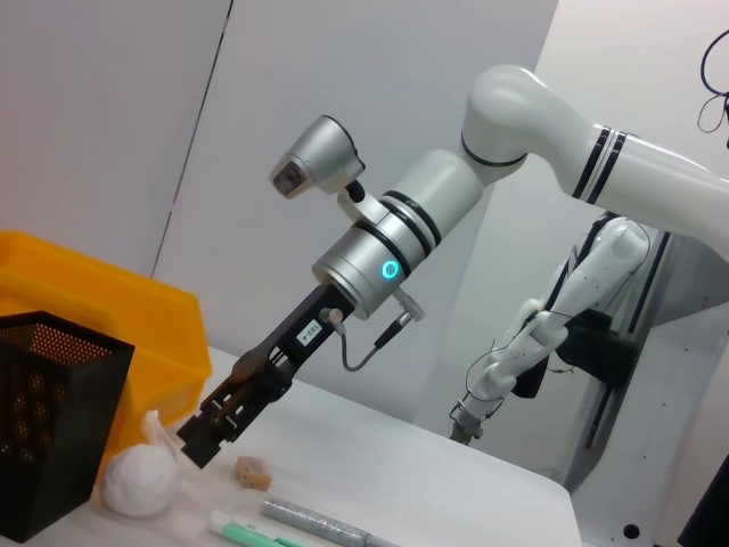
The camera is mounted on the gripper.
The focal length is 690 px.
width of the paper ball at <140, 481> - 5 cm
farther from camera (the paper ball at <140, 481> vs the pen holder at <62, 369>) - The paper ball
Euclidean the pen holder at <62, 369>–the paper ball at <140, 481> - 12 cm
